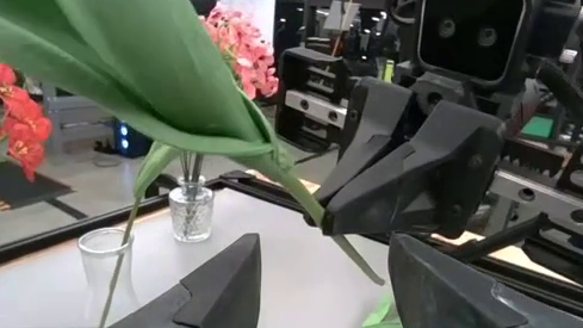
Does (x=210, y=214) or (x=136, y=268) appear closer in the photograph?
(x=136, y=268)

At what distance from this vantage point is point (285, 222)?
717 mm

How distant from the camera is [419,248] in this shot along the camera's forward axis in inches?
3.65

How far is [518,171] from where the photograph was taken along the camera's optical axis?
16.7 centimetres

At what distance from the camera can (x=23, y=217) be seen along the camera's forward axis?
2422 millimetres

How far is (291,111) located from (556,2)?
13.3cm

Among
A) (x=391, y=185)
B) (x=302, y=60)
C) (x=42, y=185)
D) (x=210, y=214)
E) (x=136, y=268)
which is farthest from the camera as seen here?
(x=42, y=185)

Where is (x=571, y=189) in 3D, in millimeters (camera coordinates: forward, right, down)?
(157, 115, 10)

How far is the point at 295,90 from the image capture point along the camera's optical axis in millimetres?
226

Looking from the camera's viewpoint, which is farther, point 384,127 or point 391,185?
point 384,127

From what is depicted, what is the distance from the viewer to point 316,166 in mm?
227

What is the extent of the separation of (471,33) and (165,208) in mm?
674

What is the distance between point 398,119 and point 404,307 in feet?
0.305

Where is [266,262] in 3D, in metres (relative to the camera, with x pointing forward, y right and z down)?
(0.586, -0.039, 0.152)

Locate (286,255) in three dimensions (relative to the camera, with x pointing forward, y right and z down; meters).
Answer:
(0.609, -0.008, 0.147)

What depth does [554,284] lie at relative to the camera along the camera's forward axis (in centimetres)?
57.1

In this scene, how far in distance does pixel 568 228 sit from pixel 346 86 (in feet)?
0.402

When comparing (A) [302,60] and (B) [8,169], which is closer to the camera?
(A) [302,60]

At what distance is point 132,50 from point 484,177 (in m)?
0.136

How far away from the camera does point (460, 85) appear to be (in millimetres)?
179

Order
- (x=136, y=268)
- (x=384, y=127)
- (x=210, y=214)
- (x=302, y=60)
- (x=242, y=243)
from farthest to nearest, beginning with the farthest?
1. (x=210, y=214)
2. (x=136, y=268)
3. (x=302, y=60)
4. (x=384, y=127)
5. (x=242, y=243)

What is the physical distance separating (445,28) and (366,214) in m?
0.100

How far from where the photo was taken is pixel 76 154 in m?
3.602
